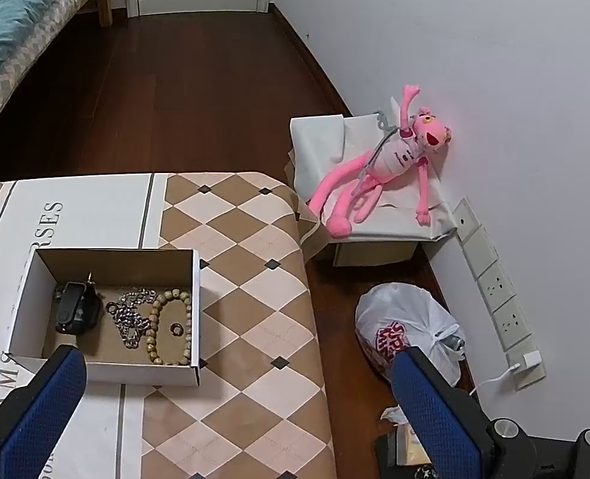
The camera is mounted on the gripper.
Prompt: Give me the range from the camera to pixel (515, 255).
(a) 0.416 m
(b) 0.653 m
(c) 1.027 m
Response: (b) 0.653 m

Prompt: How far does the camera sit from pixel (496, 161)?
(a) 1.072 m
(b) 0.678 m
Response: (b) 0.678 m

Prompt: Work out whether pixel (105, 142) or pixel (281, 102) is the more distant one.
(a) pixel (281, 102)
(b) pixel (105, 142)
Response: (a) pixel (281, 102)

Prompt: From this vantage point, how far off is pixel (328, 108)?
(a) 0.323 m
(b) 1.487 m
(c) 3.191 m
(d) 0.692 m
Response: (b) 1.487 m

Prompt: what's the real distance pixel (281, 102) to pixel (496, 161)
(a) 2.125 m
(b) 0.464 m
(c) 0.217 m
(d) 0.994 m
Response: (d) 0.994 m

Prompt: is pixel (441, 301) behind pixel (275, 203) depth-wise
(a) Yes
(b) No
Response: (a) Yes

